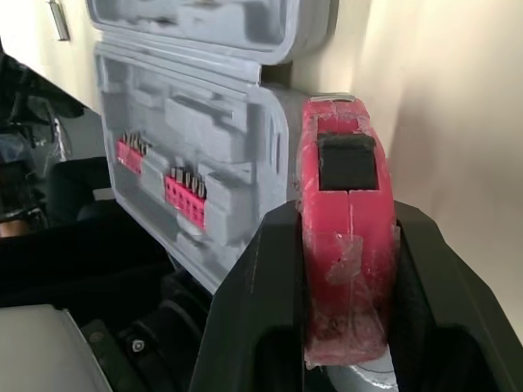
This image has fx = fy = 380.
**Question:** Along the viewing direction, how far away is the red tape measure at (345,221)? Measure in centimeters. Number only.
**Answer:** 6.7

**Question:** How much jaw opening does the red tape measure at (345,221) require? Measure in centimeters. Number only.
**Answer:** 1.7

